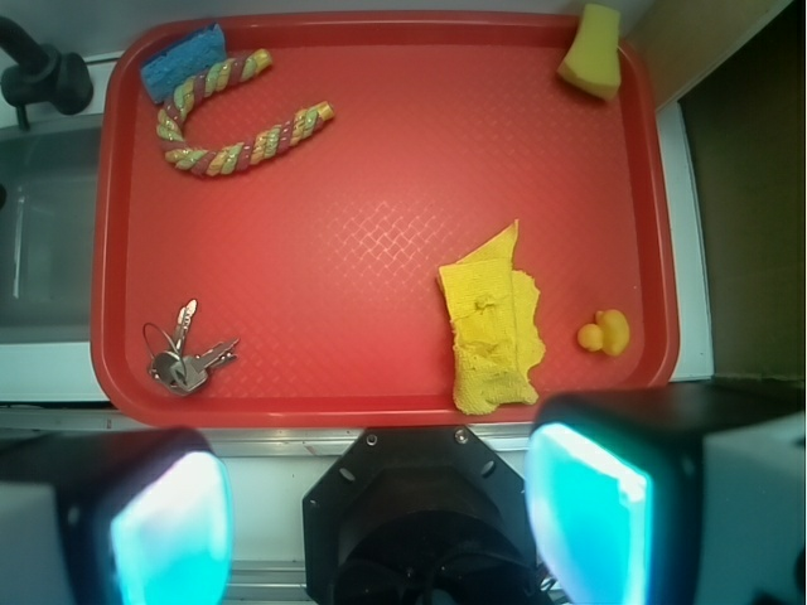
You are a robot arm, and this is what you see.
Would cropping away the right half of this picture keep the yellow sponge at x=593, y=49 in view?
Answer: No
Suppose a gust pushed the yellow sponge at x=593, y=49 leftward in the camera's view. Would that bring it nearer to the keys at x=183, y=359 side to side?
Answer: Yes
